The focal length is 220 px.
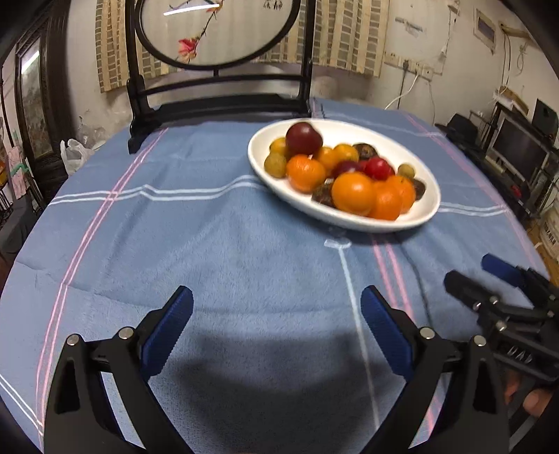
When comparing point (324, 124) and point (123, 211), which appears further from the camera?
point (324, 124)

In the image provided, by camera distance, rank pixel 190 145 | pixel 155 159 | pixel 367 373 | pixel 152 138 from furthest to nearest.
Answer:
pixel 152 138 > pixel 190 145 > pixel 155 159 > pixel 367 373

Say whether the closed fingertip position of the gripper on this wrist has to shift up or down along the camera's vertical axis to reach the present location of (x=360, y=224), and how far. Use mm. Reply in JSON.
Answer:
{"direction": "up", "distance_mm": 39}

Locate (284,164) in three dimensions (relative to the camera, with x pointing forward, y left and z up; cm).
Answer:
(22.7, -0.9, 7.1)

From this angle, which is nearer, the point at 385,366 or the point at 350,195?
the point at 385,366

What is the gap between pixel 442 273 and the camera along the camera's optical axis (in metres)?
0.168

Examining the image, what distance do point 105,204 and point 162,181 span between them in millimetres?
89

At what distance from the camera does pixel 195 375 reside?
11.1 cm

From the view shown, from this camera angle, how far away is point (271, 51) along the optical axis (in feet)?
2.414

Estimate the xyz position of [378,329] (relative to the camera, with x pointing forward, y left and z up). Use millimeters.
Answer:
(87, -49, -48)

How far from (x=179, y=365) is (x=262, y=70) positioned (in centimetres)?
112.0

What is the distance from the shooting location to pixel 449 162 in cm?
34.6

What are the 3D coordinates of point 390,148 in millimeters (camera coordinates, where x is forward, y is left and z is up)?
(301, -189, 135)

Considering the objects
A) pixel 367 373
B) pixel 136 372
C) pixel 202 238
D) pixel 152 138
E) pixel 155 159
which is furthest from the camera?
pixel 152 138

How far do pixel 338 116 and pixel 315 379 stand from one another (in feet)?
1.697

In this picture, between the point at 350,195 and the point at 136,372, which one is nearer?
the point at 136,372

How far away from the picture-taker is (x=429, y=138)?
16.90 inches

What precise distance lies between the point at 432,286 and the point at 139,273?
0.882 feet

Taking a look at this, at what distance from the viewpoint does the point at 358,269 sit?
0.175m

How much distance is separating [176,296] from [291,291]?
9.0 cm

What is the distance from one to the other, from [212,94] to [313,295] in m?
1.089

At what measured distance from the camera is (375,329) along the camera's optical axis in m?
0.090

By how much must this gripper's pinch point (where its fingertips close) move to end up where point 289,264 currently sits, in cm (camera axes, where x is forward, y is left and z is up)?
(4.5, -1.1, 0.6)

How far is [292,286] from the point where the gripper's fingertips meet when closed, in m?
0.036

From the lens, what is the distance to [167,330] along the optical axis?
0.078m

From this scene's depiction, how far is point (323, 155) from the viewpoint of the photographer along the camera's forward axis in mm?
230

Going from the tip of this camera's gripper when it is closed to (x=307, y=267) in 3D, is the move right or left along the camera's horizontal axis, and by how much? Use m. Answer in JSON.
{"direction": "right", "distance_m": 0.026}
